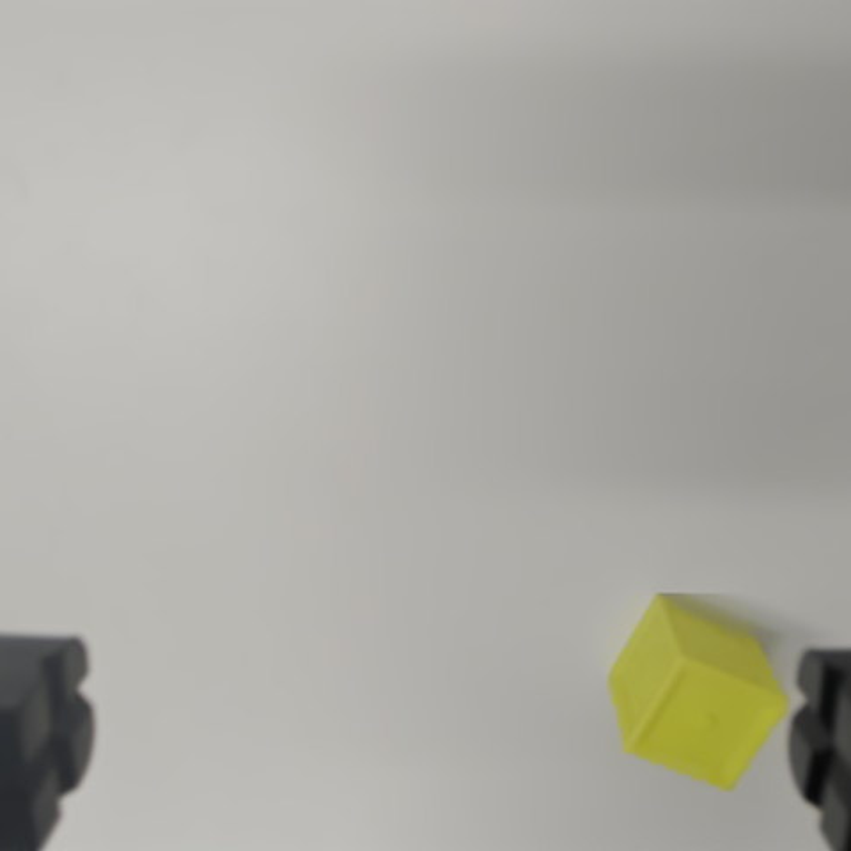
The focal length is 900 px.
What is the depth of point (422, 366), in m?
0.405
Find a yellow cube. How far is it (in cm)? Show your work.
Pixel: (695, 692)
Endpoints: (624, 647), (768, 734)
Size in pixels = √((768 - 624)² + (734 - 647)²) = 168 px
Real size ≈ 7.4 cm
Depth = focal length × real size / size in pixels = 900 × 7.4 / 168 = 39.6 cm
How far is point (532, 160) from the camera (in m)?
0.376
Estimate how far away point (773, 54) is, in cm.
36.1
